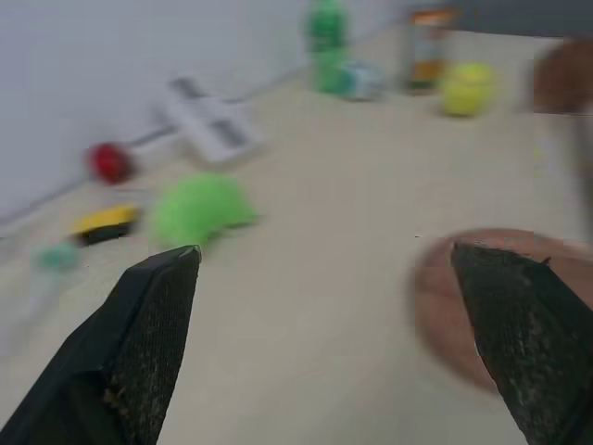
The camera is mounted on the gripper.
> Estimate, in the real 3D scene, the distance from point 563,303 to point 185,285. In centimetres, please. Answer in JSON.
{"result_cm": 8.0}
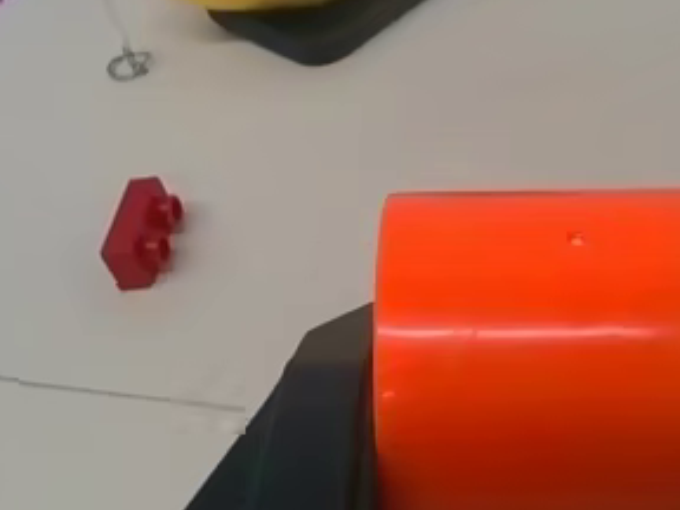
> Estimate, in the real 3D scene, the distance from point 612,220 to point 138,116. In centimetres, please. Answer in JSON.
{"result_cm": 31.7}
